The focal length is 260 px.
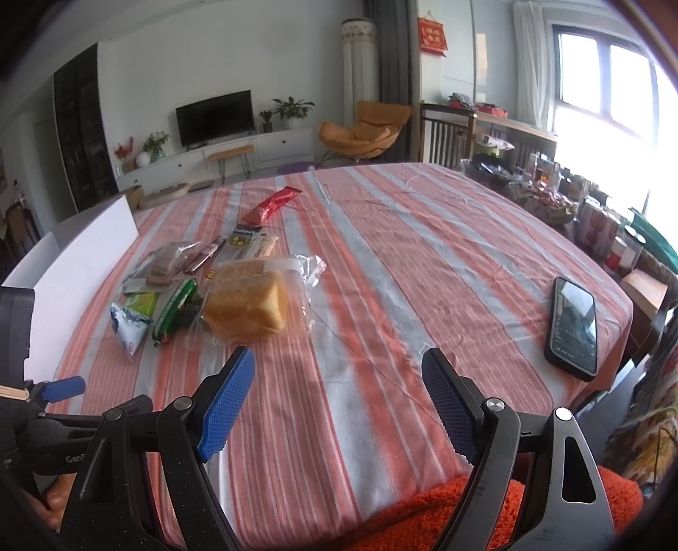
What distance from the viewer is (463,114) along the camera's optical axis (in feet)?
4.984

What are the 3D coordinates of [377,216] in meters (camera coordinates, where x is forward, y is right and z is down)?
(0.431, 0.072, -0.108)

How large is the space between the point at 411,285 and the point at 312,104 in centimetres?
290.4

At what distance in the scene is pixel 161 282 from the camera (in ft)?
0.946

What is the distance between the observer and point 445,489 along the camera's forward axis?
11.7cm

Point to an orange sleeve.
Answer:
(424, 513)

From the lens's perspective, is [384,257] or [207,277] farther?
[384,257]

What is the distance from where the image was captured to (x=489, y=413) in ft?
0.212

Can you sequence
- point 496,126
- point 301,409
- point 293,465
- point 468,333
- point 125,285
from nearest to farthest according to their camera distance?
1. point 293,465
2. point 301,409
3. point 468,333
4. point 125,285
5. point 496,126

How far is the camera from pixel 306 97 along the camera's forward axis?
2.363m

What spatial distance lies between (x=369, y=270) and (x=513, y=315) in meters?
0.180

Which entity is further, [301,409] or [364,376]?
[364,376]

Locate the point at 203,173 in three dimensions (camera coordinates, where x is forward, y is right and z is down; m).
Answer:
(2.397, -1.420, -1.145)

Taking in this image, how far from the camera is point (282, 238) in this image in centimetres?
38.5

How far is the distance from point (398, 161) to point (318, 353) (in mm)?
2653

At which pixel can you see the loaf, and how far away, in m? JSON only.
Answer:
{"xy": [245, 303], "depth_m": 0.212}

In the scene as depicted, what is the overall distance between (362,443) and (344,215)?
0.358 m

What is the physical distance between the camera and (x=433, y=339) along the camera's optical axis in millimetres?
227

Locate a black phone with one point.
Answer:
[573,326]

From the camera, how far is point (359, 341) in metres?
0.232
